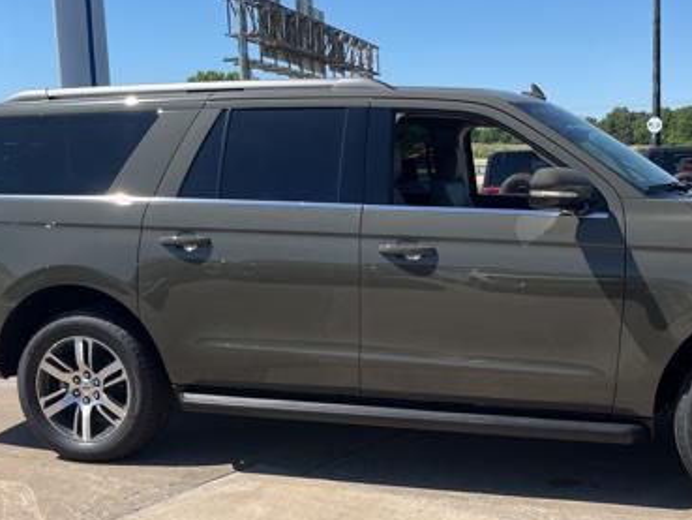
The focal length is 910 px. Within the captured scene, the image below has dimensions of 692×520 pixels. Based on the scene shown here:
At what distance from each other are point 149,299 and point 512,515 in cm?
208

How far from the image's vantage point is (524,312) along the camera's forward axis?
4.00 metres

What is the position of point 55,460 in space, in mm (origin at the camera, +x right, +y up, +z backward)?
(-1539, -1070, -5043)

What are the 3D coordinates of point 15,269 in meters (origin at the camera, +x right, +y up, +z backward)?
(-1.71, -0.05, -4.97)

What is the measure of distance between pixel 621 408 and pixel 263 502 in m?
1.69

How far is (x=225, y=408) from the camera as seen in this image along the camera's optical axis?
4621 millimetres

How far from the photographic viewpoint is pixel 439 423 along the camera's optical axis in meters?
4.17

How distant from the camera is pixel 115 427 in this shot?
4.87m

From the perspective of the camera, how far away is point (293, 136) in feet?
15.0

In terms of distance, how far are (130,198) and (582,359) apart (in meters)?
2.41

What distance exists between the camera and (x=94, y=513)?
4.22 meters

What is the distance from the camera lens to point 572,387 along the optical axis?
3967mm

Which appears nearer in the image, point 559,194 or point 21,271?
point 559,194

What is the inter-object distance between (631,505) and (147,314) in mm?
2531

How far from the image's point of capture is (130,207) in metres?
4.75

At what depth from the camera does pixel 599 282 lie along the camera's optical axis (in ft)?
12.8

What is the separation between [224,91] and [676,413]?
273 centimetres

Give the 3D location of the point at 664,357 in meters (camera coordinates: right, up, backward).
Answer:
(1.38, -0.42, -3.84)

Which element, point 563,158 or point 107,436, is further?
point 107,436

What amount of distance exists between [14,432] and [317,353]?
2.26m

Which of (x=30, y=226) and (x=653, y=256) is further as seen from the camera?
(x=30, y=226)
